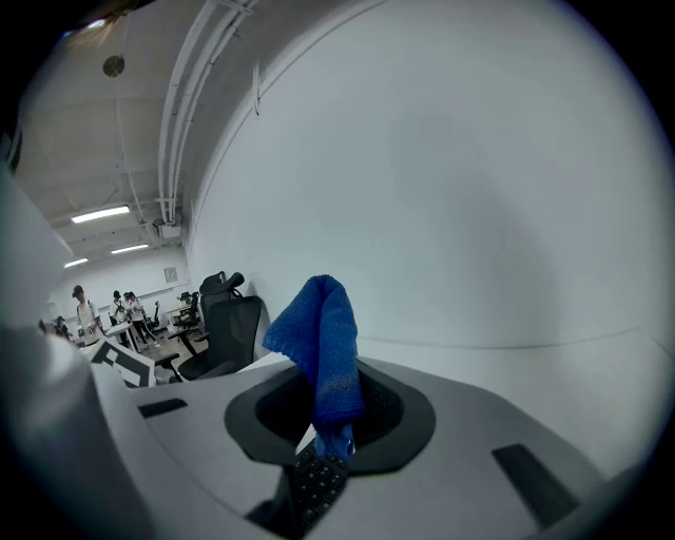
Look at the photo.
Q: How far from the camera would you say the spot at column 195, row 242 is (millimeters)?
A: ~2159mm
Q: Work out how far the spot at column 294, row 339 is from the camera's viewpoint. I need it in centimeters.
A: ~8.6cm
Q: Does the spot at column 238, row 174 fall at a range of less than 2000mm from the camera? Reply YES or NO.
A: YES
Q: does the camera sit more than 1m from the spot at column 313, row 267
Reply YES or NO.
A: NO
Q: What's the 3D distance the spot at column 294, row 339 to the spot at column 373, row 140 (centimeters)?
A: ~51.3cm
